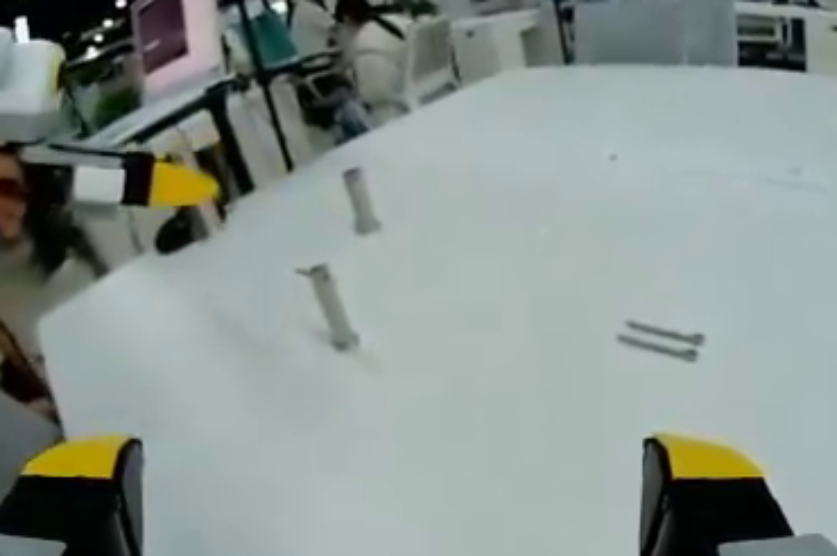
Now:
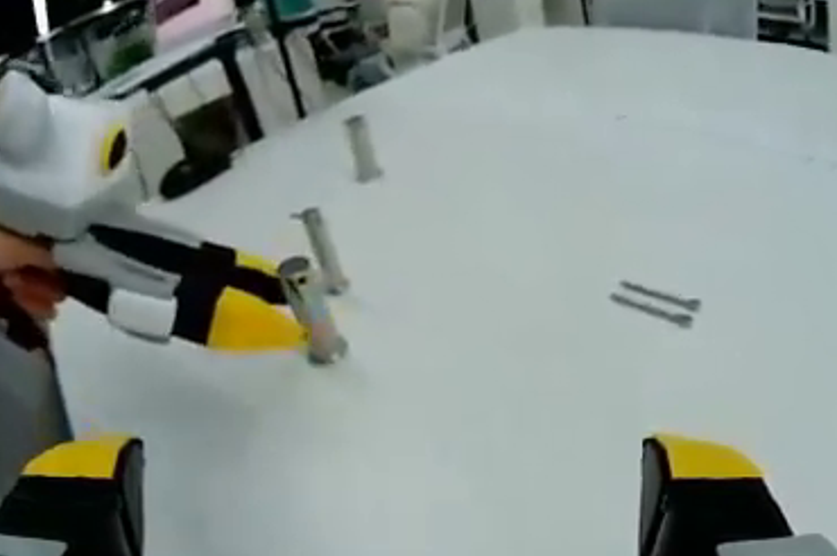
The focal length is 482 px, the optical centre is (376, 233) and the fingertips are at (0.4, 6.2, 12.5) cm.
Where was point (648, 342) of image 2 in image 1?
[653, 378]
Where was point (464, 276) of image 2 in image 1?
[470, 324]
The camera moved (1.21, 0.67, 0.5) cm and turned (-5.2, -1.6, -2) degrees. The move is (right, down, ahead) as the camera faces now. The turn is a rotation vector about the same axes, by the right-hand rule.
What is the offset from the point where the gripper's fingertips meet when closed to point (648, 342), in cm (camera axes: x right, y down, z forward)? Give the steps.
In image 1: (653, 378)
Lens distortion: too large to triangulate
Estimated depth ≈ 22.2 cm
Right of the camera ≈ 14.5 cm
Down from the camera ≈ 5.8 cm
Offset = (right, down, depth) − fingertips = (14.5, 5.8, 22.2) − (0.4, 6.2, 12.5) = (14.1, -0.4, 9.7) cm
Would closing now pinch that exact spot? no
